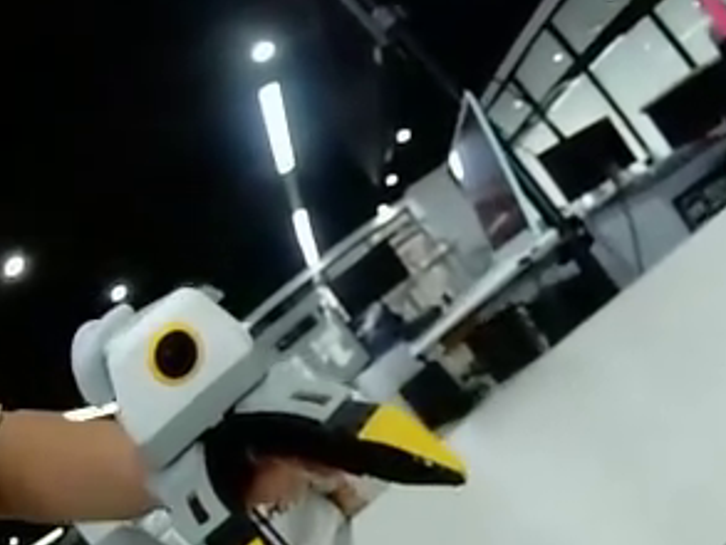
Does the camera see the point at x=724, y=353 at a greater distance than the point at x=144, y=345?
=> Yes.
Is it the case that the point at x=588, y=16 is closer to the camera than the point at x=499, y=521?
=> No.
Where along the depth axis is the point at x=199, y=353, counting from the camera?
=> 25 cm.
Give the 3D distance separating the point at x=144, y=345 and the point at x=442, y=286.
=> 416 cm.
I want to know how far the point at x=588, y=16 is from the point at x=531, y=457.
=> 389 cm.
